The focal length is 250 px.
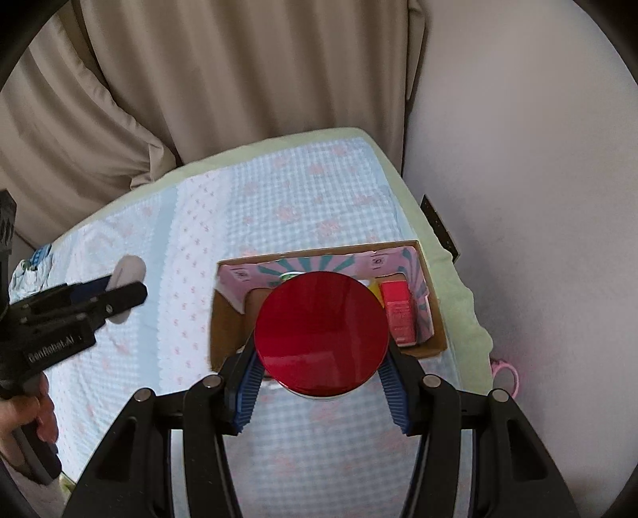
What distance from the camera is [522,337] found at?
1.221 ft

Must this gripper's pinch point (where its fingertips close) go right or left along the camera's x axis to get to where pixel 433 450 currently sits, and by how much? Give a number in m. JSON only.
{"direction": "right", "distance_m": 0.028}

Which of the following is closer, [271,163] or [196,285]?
[196,285]

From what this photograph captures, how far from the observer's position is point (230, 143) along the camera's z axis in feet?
2.351

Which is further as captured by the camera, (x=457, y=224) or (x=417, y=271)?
(x=457, y=224)

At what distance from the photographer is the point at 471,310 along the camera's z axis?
38.2 cm

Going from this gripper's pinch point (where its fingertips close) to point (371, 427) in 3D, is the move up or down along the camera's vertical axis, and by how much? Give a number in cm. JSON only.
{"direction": "down", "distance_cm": 19.4}

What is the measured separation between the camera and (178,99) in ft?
1.658

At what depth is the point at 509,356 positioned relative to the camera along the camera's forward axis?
415 mm

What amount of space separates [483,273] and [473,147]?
30.5 centimetres

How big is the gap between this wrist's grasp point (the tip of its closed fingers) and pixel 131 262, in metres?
0.142

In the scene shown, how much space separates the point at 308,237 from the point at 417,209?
9.88 inches

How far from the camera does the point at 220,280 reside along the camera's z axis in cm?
34.9

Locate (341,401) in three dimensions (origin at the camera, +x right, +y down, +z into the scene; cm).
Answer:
(3.5, 19.6, 32.8)

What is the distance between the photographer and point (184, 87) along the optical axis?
0.486 m

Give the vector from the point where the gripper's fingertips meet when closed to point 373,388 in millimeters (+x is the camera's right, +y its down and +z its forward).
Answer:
(82, 141, 202)

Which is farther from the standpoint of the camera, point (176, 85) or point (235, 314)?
point (176, 85)

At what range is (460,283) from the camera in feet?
1.359

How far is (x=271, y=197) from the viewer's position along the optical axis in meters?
0.536

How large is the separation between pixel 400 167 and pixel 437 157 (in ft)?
0.784

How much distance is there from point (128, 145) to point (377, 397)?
0.962m

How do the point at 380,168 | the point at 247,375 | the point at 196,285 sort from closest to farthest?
the point at 247,375
the point at 196,285
the point at 380,168

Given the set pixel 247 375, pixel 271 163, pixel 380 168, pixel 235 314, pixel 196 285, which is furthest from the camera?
pixel 271 163

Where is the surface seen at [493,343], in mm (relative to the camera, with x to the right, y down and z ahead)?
(440, 182, 479)

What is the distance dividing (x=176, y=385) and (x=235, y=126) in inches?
29.35

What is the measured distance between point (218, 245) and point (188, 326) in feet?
0.602

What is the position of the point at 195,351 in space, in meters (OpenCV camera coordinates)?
(-0.229, 0.149, 0.393)
